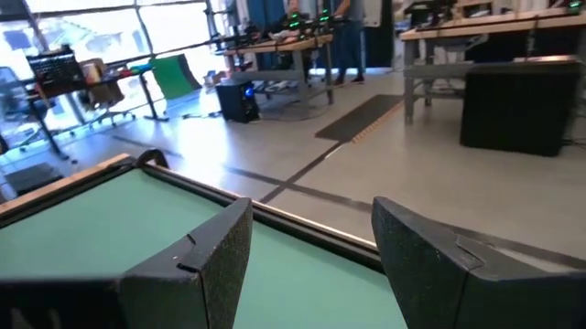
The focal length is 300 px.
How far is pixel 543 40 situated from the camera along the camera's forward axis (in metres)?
2.061

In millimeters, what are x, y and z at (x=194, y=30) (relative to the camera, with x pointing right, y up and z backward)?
(-1557, 2134, -4655)

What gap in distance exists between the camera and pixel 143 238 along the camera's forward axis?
0.440m

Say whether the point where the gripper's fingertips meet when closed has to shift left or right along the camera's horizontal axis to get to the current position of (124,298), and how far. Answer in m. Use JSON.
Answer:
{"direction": "left", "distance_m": 0.032}

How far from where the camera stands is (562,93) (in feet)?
5.624

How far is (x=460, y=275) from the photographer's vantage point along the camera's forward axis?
60 mm

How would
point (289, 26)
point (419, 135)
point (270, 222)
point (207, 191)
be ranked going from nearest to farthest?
point (270, 222) < point (207, 191) < point (419, 135) < point (289, 26)

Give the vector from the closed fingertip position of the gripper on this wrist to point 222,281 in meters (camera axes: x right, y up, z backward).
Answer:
(-0.028, -0.010, 0.036)

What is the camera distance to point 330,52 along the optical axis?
12.759 ft

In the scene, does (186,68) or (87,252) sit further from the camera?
(186,68)

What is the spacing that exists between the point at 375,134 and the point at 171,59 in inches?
120.75

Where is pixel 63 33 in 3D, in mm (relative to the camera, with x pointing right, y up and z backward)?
(-2884, 1668, -3694)

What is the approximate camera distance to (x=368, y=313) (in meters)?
0.279

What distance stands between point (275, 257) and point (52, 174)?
195.0cm

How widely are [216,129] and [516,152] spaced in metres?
2.734

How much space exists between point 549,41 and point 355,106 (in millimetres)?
1733

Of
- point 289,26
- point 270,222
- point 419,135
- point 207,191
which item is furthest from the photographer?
point 289,26

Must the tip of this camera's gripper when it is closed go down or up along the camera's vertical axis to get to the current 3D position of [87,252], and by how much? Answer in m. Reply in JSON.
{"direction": "down", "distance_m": 0.108}

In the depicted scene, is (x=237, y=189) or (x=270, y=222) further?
(x=237, y=189)

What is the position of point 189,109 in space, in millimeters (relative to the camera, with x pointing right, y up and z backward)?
(-1455, 793, -4140)

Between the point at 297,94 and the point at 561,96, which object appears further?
the point at 297,94

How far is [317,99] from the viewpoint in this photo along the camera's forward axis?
151.51 inches

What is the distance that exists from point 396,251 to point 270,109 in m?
3.714

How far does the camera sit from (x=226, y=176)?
2.310 m

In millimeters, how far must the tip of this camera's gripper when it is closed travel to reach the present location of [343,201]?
1747

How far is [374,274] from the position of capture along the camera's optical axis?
1.045ft

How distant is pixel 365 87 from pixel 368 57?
708 millimetres
